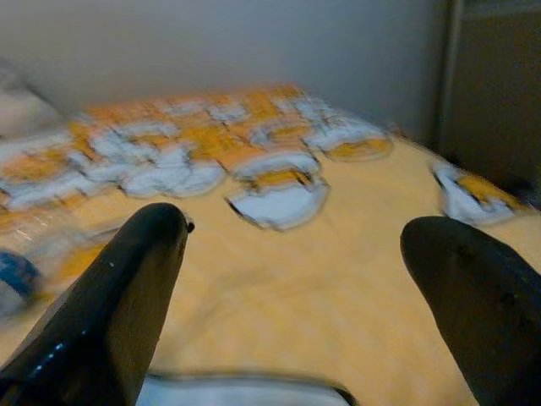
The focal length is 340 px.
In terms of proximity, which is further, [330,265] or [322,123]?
[322,123]

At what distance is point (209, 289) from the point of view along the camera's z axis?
0.32m

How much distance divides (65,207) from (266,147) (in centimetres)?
35.5

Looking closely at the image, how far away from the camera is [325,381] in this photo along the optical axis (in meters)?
0.24

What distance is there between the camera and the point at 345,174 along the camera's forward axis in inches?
20.06

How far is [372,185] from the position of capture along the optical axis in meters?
0.47

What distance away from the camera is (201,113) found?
1043 millimetres

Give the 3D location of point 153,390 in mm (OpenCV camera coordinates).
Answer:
(-81, 132, 241)

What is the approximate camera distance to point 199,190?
518mm

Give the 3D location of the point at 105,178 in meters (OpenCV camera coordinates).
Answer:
(-0.296, -0.040, 0.623)

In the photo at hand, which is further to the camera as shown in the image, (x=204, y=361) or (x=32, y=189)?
(x=32, y=189)

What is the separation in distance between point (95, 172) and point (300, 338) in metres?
0.55

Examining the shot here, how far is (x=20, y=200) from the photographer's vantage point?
57.7 centimetres

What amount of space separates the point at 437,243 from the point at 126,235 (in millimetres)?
76

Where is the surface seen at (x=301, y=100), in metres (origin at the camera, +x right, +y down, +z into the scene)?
(0.098, -0.311, 1.063)

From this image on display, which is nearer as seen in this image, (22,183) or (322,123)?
(22,183)

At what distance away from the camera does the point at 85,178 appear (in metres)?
0.64

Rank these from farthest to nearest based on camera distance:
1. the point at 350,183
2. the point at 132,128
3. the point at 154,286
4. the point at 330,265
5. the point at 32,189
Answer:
the point at 132,128 → the point at 32,189 → the point at 350,183 → the point at 330,265 → the point at 154,286

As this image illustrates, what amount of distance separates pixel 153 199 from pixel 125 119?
67.9 centimetres

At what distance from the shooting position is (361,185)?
1.541ft

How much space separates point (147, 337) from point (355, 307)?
0.24 metres

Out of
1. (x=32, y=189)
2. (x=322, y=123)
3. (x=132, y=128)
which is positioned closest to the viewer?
(x=32, y=189)
